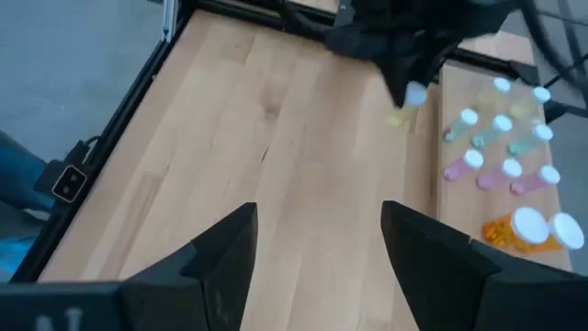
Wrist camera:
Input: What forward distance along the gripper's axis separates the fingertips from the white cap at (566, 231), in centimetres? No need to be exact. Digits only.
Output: 22
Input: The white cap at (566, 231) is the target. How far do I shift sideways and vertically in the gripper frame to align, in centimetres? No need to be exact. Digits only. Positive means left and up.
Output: (-33, -15)
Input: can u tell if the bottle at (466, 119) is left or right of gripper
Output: right
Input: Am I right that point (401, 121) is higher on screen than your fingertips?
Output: yes
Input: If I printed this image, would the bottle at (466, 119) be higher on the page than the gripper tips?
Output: yes
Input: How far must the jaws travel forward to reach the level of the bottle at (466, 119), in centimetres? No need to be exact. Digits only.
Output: 34
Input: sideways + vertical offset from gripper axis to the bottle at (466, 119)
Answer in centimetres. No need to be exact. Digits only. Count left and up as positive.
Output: (-25, -4)
